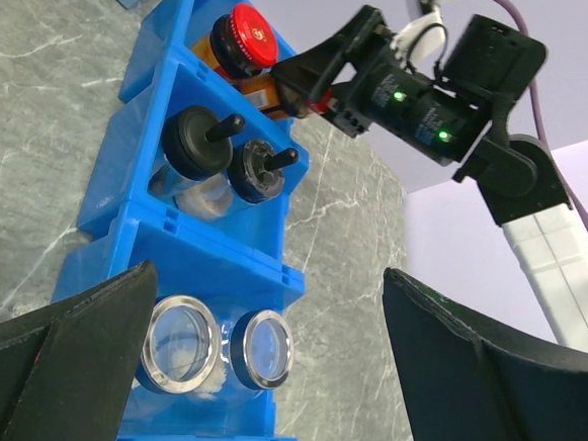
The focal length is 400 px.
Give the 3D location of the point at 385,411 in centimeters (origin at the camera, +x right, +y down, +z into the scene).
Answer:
(16.3, 34.1, 70.3)

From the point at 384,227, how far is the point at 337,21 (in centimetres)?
44.3

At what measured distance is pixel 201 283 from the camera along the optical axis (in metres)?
0.375

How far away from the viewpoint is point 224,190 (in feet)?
1.305

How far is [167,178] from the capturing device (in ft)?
1.126

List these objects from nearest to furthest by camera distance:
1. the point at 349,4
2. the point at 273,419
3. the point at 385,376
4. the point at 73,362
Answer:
the point at 73,362, the point at 273,419, the point at 349,4, the point at 385,376

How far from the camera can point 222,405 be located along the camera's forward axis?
0.405m

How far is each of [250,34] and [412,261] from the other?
790mm

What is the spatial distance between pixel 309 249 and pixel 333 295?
9.3 cm

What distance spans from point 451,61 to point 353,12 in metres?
0.392

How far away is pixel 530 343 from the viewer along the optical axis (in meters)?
0.079

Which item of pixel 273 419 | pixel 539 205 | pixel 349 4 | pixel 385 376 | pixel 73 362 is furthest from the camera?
pixel 385 376

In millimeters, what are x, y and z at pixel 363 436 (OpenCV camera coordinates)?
(112, 346, 628)

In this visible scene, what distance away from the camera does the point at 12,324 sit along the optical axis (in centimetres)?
8.7

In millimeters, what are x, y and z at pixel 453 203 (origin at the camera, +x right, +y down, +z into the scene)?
(415, -43, 1038)

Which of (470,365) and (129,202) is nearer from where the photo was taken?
(470,365)

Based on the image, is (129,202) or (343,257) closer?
(129,202)

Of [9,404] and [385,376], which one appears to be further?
[385,376]

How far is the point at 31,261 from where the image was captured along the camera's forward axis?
0.306 metres

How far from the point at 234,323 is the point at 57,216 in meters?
0.177

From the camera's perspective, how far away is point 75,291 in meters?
0.279

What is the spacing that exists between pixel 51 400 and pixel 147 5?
1.683 ft

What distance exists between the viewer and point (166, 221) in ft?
0.938
